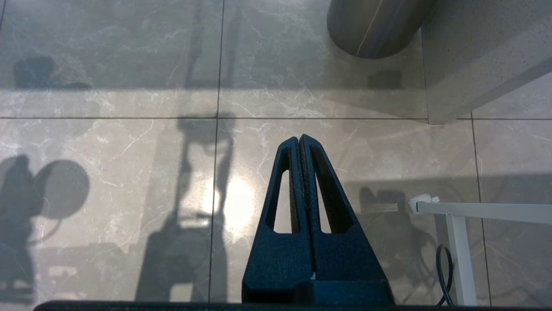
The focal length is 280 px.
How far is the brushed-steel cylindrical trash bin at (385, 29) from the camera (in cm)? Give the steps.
Actual size ≈ 19.5 cm
Edges: (328, 29), (417, 29)
Size in the image = 417 - 328 = 89 px
Depth = focal length × actual size / size in the image = 280 × 19.5 / 89 = 61.3 cm
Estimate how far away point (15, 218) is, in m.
0.648
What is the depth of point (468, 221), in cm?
60.4
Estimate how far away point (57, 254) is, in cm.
63.1
